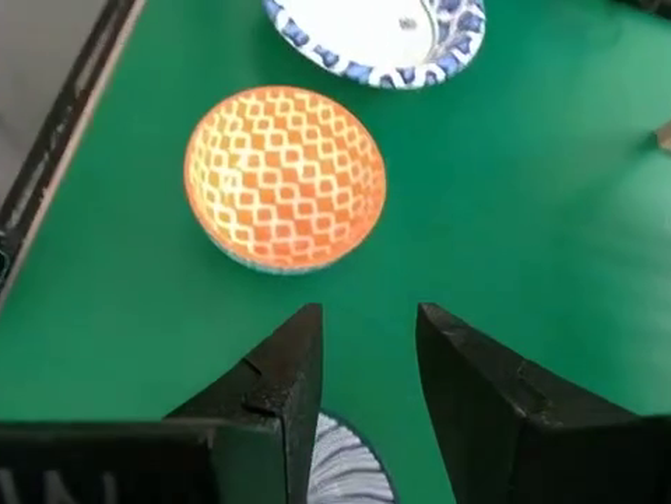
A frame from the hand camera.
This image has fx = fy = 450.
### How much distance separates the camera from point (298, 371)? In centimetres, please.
7

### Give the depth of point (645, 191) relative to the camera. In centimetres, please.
39

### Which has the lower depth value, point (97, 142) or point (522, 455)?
point (522, 455)

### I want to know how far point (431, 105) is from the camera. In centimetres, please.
38

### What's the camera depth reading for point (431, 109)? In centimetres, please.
38

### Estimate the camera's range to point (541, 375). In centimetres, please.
7

